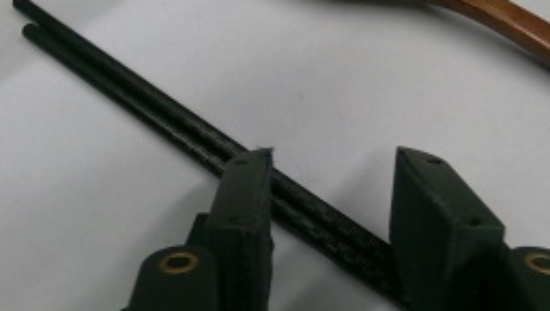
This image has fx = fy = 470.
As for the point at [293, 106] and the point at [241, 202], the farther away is the point at [293, 106].
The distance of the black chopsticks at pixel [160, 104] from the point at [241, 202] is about six centimetres.
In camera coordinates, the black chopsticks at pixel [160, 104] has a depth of twelve centimetres.
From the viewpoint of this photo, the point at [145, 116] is twelve centimetres away.
